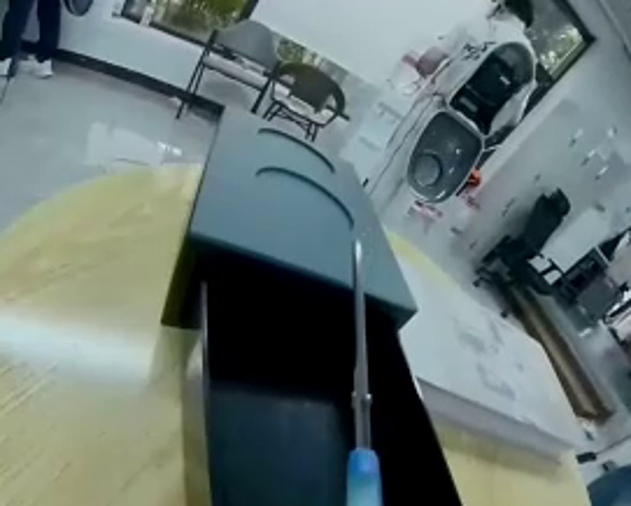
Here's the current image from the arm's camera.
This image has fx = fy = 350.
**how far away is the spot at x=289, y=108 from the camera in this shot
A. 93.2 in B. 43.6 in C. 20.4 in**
A

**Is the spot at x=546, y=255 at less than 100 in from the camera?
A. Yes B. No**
B

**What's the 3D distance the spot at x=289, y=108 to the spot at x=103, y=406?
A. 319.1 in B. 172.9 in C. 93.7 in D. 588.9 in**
C

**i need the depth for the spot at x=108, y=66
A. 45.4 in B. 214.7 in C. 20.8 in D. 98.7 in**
D

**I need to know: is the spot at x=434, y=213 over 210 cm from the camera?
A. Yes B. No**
A

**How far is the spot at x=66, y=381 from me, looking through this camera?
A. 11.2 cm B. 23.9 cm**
B

